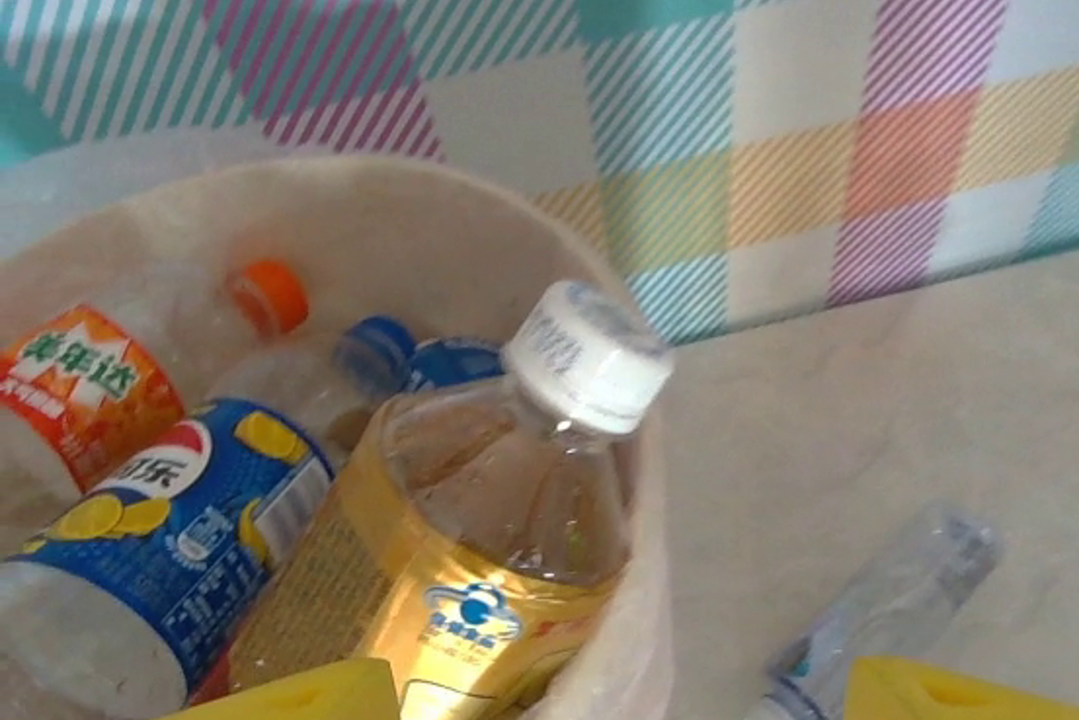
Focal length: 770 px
If a divider were set up midway between the barcode label at column 283, row 518 and the orange label at column 80, row 381, which compartment would the barcode label at column 283, row 518 end up in, from the camera's view: right or left?
Right
If a robot told to pick up whichever of the orange label at column 80, row 381 or the orange cap at column 266, row 287 is on the left grabbed the wrong one, which did it grab?
The orange cap
In pixel coordinates, is x of the bottle at column 908, row 592 minus x of the barcode label at column 283, row 518 negative or positive?
Positive
To stretch a string straight from the camera to one object, which needs the shorter string, the bottle at column 908, row 592 or the orange label at column 80, row 381?
The orange label
In a 1x2 grid whose cells are indexed by decreasing x, which cell contains the orange cap at column 266, row 287, column 1 or column 0?
Column 1
